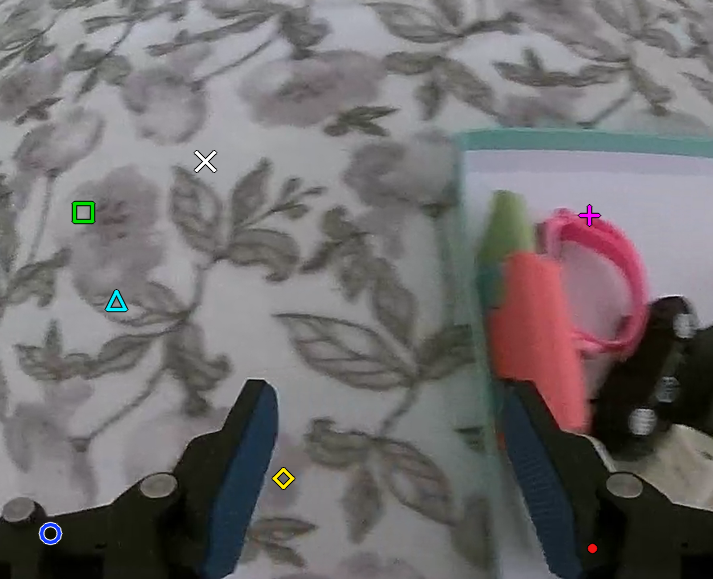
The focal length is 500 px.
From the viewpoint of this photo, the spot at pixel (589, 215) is 21 cm away.
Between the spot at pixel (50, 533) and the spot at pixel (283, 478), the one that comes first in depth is the spot at pixel (50, 533).
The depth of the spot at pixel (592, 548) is 6 cm.
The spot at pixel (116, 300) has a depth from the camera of 21 cm.
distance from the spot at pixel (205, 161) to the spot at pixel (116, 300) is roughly 8 cm
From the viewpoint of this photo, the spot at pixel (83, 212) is 23 cm away.
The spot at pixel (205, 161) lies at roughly 23 cm from the camera.
